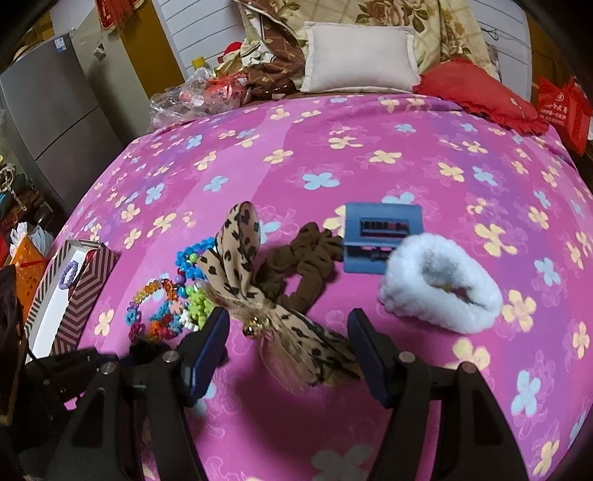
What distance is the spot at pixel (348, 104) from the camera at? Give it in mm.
Approximately 374 millimeters.
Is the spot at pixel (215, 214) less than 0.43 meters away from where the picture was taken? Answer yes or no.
Yes.
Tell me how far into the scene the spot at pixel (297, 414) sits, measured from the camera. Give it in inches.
4.5 inches, roughly.
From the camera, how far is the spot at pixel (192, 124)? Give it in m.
I'd estimate 0.595 meters.
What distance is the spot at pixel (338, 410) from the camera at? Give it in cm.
Somewhere near 11.0 centimeters.
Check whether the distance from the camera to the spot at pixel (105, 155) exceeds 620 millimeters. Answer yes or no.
Yes.
